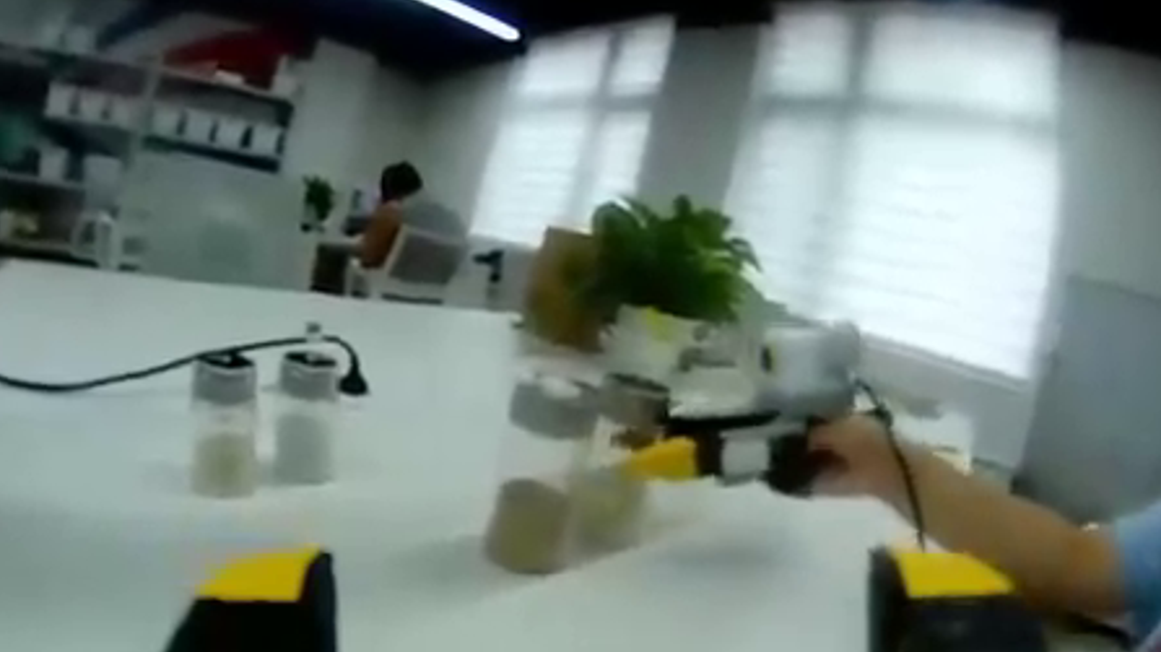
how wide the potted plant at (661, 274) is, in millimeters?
Something like 343 millimeters.

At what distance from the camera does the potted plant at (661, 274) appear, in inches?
The camera is 41.6 inches from the potted plant at (661, 274).

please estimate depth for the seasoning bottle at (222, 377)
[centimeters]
It's about 27.6 centimeters away.

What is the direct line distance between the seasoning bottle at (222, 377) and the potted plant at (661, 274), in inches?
Approximately 34.1 inches.

